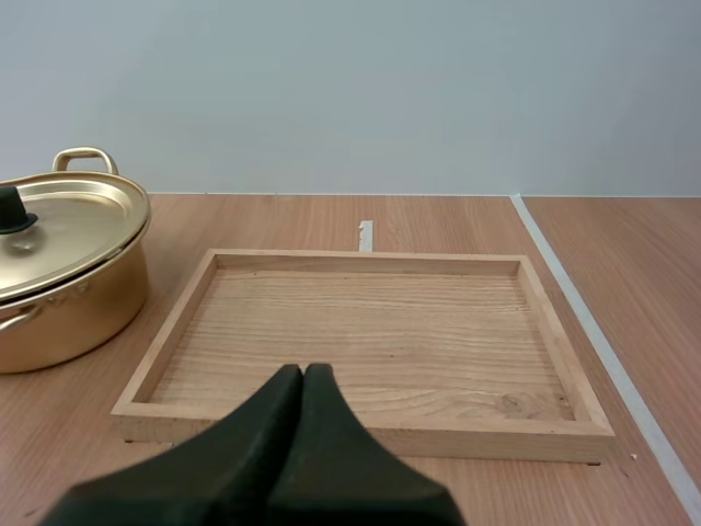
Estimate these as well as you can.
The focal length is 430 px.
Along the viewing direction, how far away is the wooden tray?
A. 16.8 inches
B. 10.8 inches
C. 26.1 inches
B
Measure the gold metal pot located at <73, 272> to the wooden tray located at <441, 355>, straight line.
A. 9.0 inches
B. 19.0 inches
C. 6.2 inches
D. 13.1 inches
A
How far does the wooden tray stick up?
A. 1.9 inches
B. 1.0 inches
B
